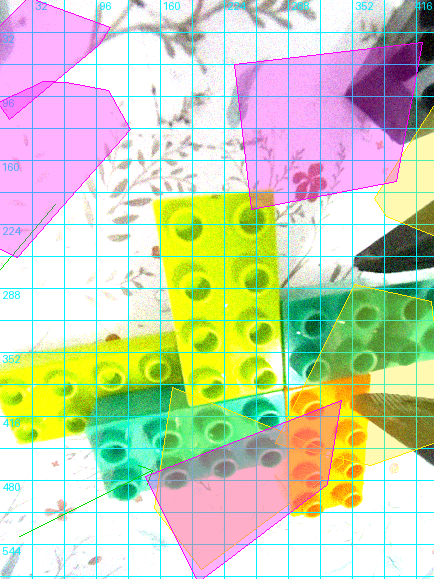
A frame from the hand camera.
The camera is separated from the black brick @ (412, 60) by 10.1 cm.
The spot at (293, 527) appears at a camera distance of 15.4 cm.
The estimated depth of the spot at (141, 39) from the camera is 10.5 cm.
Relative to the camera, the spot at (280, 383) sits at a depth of 9.0 cm.
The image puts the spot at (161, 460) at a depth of 8.8 cm.
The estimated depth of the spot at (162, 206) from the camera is 7.5 cm.
